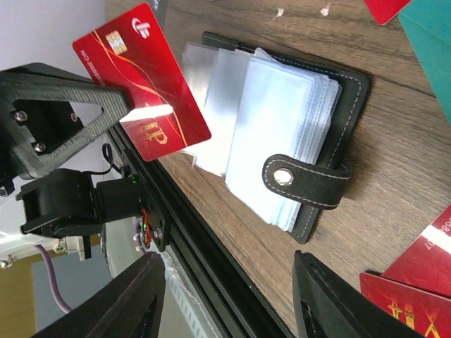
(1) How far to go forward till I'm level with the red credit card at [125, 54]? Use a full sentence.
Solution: In the pointing direction, the distance still to close between the jaws and the red credit card at [125, 54] is 9.9 centimetres.
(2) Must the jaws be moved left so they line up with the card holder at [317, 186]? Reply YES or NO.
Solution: NO
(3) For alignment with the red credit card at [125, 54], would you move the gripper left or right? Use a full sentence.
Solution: Aligning the TCP with the red credit card at [125, 54] requires a shift to the left.
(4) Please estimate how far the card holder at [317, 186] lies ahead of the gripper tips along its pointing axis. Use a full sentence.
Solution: Looking down the gripper's axis, the fingertips are behind the card holder at [317, 186] by 4.5 centimetres.
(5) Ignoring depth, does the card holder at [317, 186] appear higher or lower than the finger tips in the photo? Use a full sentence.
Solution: In the photo, the card holder at [317, 186] appears higher than the finger tips.
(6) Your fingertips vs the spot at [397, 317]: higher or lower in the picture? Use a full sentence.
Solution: The fingertips are higher in the picture.
